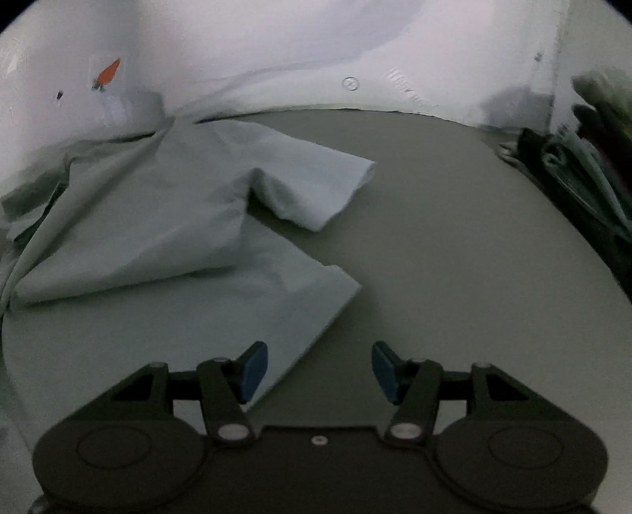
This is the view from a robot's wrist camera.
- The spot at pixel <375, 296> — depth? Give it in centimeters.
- 22.3 centimeters
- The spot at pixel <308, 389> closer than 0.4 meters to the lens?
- Yes
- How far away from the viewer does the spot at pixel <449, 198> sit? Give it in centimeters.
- 31.2 centimeters
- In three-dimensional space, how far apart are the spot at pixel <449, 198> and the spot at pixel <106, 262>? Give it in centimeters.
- 37.3 centimeters
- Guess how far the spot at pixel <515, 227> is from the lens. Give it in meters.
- 0.286 meters
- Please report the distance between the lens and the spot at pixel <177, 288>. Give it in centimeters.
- 22.1 centimeters
